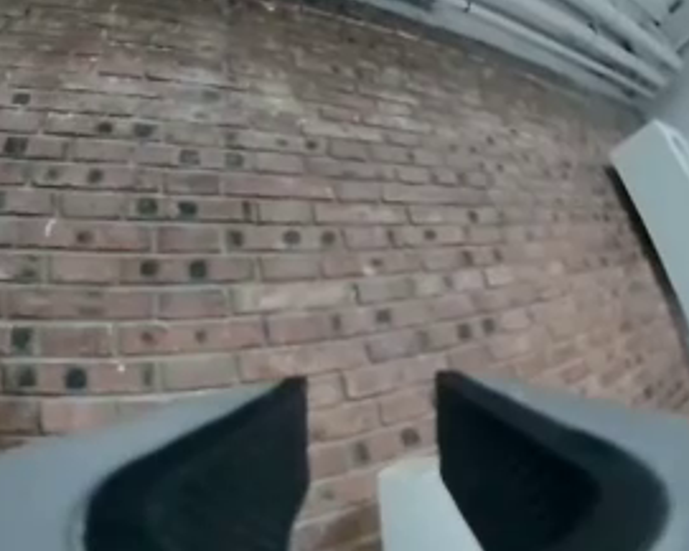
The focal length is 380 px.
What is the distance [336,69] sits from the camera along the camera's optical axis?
3.171ft

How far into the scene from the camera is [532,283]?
0.989 meters

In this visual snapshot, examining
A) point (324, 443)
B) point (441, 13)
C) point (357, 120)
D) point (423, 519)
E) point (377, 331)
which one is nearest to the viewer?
point (423, 519)

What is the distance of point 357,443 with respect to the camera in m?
0.672

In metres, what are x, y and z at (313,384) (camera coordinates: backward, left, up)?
(-0.679, 0.053, -0.192)

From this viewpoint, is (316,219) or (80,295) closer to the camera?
(80,295)

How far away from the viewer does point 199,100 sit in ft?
2.485

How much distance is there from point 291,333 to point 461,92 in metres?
1.012

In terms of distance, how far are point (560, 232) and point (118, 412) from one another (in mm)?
1233

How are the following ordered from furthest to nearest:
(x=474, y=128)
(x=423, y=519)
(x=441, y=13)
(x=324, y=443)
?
1. (x=441, y=13)
2. (x=474, y=128)
3. (x=324, y=443)
4. (x=423, y=519)

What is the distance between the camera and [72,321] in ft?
1.790

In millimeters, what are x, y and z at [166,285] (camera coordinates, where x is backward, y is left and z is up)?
(-626, 299, -25)

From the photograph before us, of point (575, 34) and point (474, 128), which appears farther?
point (575, 34)

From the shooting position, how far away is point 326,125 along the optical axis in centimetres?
88.1

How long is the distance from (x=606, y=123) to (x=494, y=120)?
3.359 feet

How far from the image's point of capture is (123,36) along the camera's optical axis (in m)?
0.720

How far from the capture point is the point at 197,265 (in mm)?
658

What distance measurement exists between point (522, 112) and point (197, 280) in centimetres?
132.3

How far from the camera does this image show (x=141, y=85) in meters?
0.708

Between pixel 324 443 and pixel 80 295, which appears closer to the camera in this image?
pixel 80 295

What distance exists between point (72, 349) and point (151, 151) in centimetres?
39.0

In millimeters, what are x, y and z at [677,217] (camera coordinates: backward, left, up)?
(-1174, -1272, 160)

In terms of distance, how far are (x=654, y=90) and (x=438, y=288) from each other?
2414 millimetres
